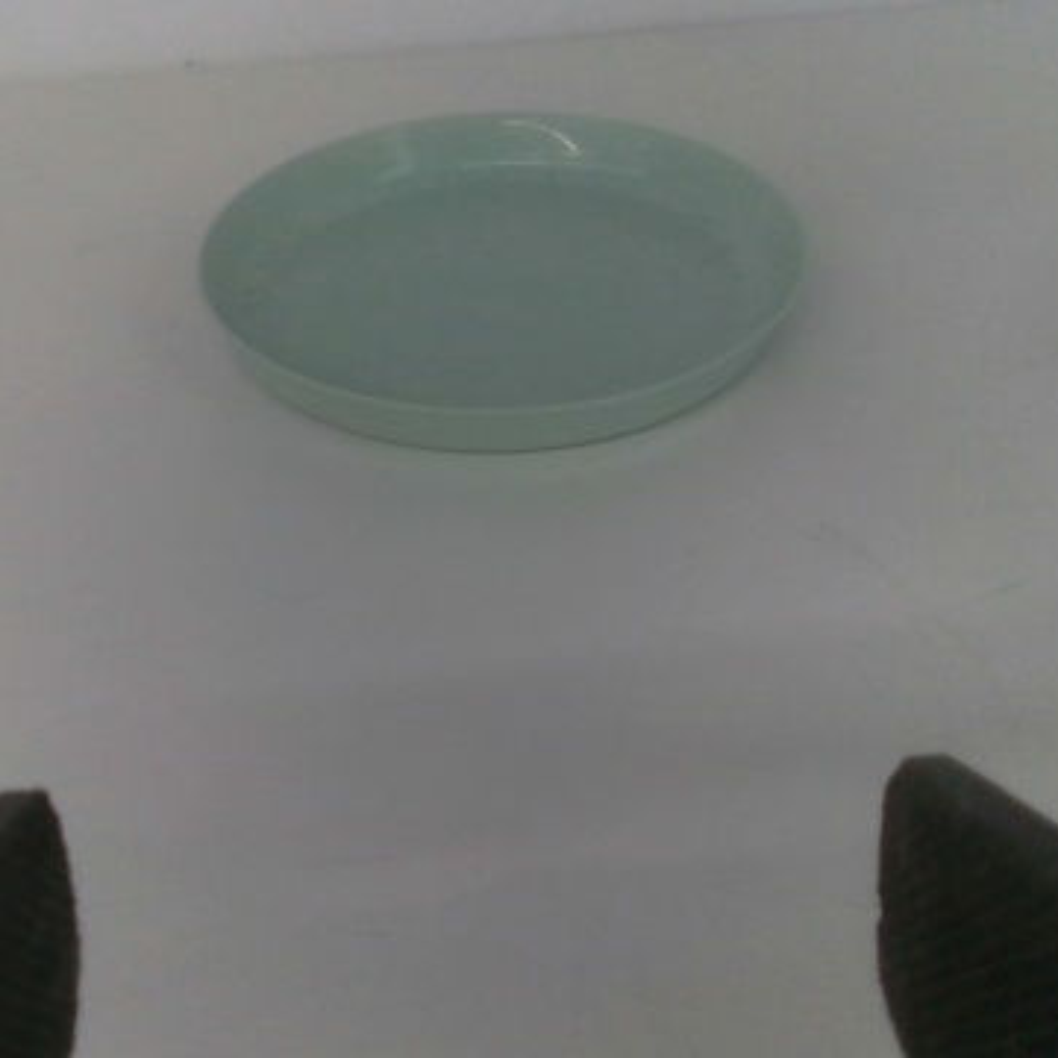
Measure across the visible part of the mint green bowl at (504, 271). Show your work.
Physical size: about 18.3 cm
Edge pixels: (201, 282), (797, 282)
Size in pixels = 797 - 201 = 596 px
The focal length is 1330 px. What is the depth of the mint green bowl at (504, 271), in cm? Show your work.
Distance = focal length * physical size / size in pixels = 1330 * 18.3 / 596 = 40.8 cm
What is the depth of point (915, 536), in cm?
32.7
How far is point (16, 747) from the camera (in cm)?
29.1
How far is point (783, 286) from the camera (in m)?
0.405
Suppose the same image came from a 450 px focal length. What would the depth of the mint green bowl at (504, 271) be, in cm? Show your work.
Distance = focal length * physical size / size in pixels = 450 * 18.3 / 596 = 13.8 cm
